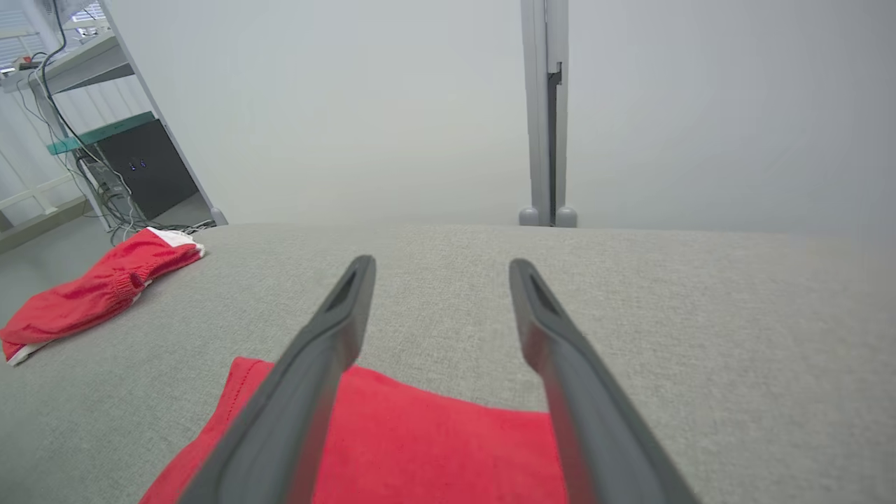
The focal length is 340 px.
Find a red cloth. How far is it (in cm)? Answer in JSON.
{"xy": [73, 306], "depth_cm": 37.0}
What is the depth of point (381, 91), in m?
0.650
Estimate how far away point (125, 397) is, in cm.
27.2
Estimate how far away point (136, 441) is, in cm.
23.6
